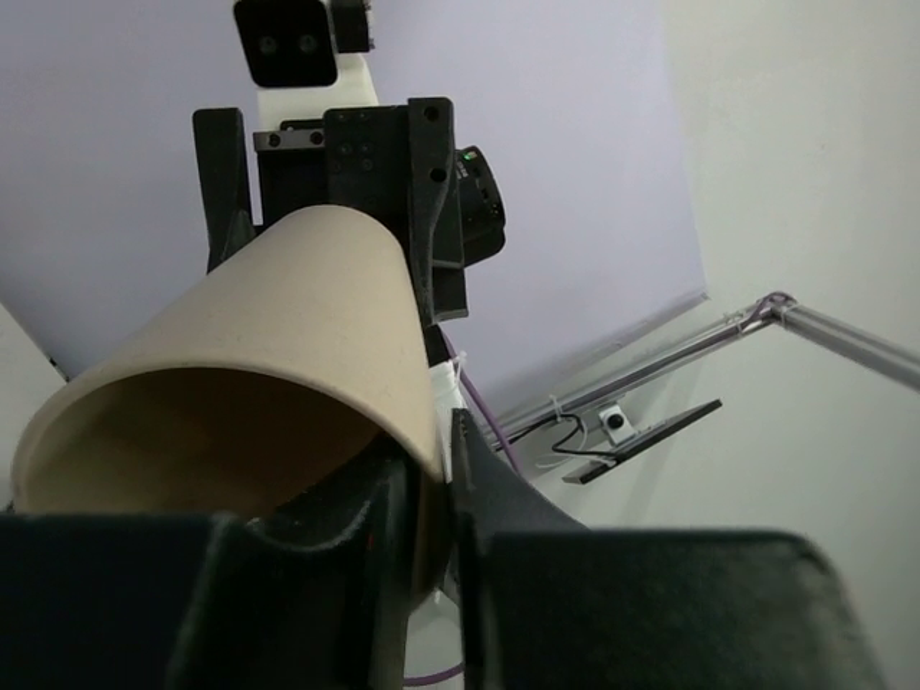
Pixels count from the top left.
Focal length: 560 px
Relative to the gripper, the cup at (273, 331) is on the left.
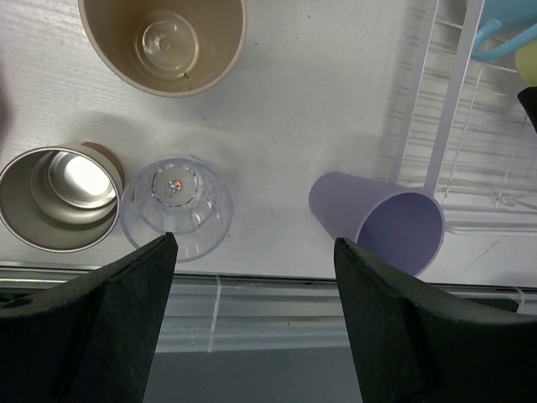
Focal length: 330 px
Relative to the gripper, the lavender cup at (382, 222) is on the right.
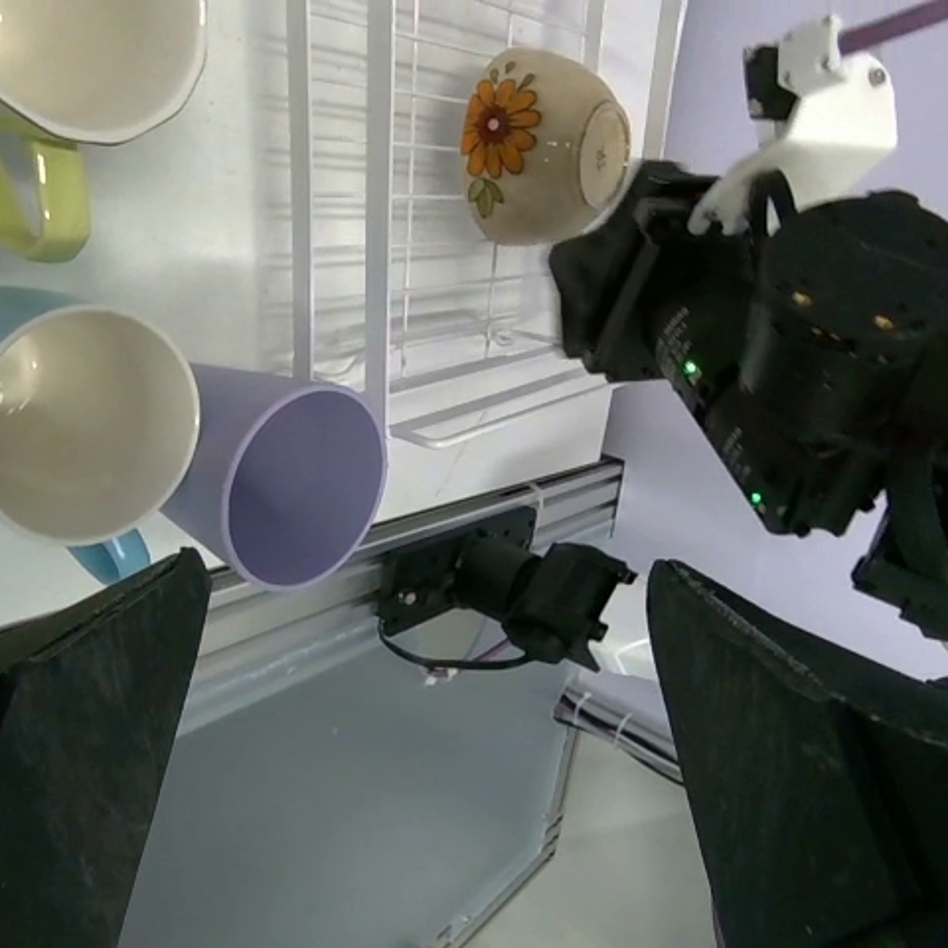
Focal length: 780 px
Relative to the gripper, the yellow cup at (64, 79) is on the left.
